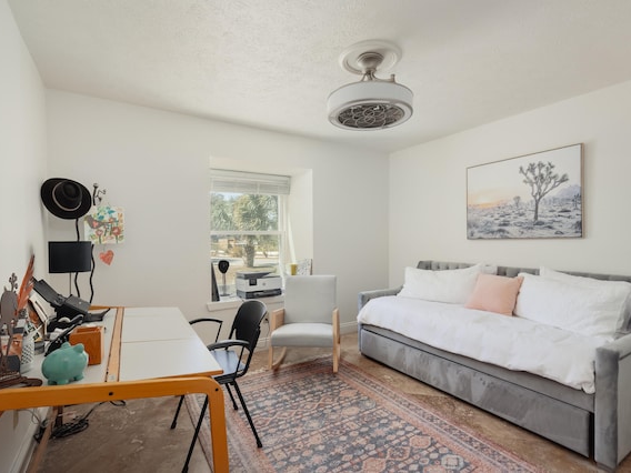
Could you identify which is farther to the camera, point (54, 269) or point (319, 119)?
point (319, 119)

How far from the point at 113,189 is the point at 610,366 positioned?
150 inches

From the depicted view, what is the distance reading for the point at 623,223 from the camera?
8.78ft

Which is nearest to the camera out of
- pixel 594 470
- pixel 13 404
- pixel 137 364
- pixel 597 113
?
pixel 13 404

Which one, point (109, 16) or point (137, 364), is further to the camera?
point (109, 16)

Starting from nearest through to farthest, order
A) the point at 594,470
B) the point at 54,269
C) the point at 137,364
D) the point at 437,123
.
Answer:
1. the point at 137,364
2. the point at 594,470
3. the point at 54,269
4. the point at 437,123

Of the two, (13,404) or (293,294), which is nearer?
(13,404)

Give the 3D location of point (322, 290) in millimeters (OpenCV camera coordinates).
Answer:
(80, 584, 3689)

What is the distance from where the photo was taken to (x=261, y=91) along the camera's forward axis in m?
2.85

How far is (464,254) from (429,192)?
92 centimetres

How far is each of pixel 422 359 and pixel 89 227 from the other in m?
3.05

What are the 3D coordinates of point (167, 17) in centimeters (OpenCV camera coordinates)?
(-83, -122, 191)

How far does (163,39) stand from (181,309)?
7.75 ft

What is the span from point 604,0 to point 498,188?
1975mm

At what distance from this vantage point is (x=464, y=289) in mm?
3369

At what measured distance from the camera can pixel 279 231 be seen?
15.3 ft

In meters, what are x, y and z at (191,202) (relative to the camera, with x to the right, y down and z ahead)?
(-1.25, -0.34, 3.47)

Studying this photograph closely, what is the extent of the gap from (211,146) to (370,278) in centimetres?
266

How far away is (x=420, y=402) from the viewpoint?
2652 millimetres

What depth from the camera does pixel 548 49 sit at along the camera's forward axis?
219 centimetres

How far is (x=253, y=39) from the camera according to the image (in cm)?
211

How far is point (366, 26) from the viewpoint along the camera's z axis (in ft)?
6.46

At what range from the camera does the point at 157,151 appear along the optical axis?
3.30 meters
